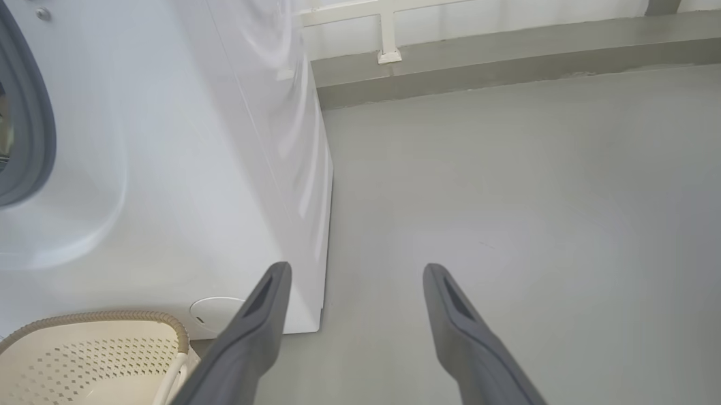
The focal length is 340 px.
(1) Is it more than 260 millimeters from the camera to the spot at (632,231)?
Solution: Yes
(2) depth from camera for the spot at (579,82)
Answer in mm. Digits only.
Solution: 897
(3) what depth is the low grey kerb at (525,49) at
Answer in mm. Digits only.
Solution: 928
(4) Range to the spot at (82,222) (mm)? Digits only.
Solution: 319
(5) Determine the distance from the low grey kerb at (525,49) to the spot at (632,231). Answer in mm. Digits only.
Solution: 615
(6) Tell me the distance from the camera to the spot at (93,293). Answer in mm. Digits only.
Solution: 375
